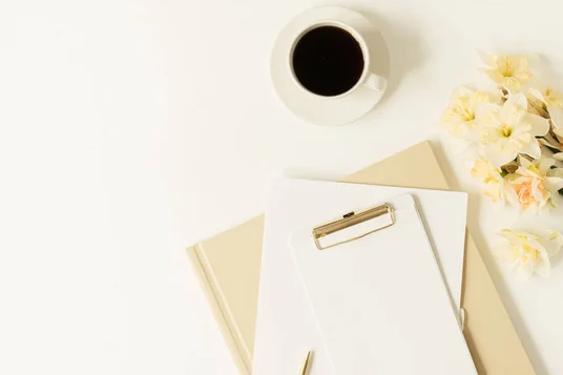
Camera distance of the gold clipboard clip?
approximately 0.954m

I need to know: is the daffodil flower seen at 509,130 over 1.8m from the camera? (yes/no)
no

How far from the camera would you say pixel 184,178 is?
approximately 0.977m

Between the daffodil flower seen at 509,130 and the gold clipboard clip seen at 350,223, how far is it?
approximately 0.217m

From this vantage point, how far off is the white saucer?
approximately 0.940m

